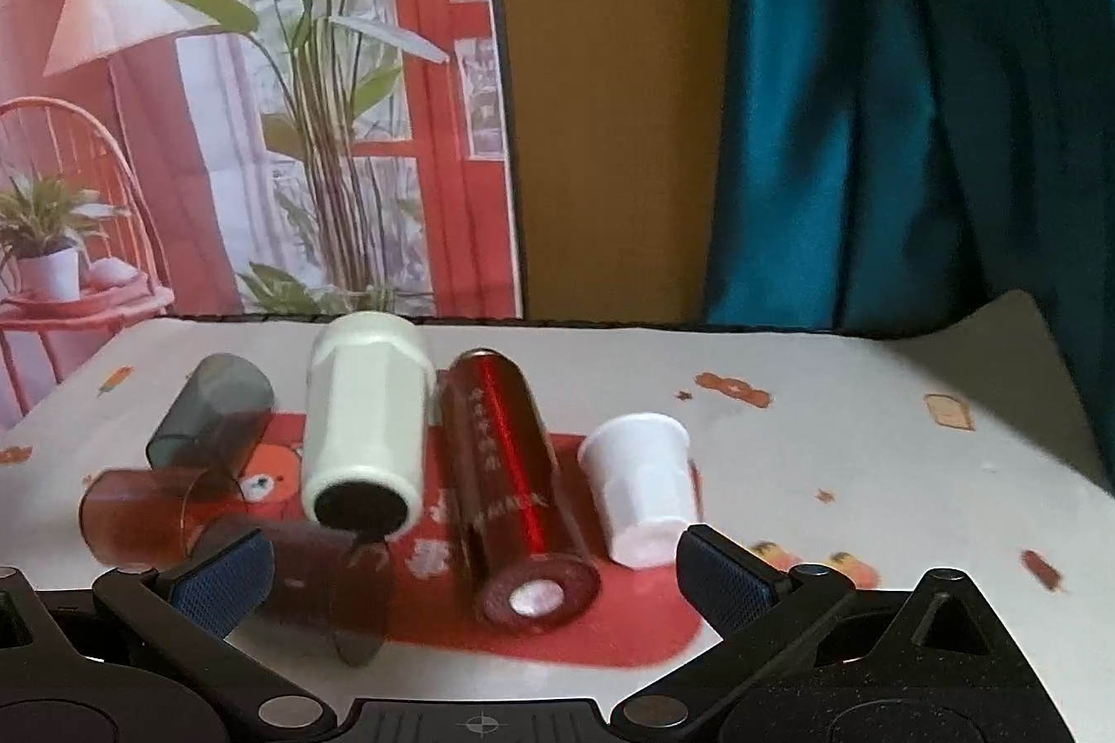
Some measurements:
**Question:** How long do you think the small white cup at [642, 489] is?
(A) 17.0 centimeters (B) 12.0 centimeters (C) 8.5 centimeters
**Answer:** (C)

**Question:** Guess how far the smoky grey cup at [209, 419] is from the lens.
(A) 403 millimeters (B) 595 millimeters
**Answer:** (A)

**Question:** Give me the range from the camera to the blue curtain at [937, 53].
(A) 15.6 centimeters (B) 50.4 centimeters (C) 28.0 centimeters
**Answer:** (C)

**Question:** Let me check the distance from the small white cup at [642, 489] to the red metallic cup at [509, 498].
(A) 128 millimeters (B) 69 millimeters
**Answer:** (B)

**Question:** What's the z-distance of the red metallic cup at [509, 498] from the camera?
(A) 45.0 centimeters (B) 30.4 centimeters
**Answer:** (B)

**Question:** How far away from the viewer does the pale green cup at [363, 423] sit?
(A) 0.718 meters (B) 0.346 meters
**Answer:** (B)

